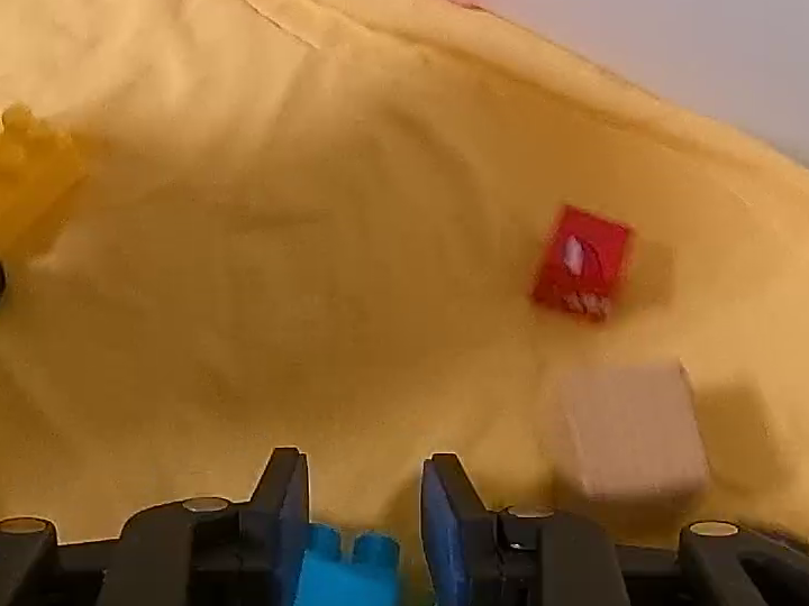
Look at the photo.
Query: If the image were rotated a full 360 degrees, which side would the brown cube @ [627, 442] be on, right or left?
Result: right
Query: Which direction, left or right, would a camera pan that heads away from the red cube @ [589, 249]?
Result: left
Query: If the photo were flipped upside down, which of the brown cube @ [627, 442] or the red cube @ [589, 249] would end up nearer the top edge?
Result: the brown cube
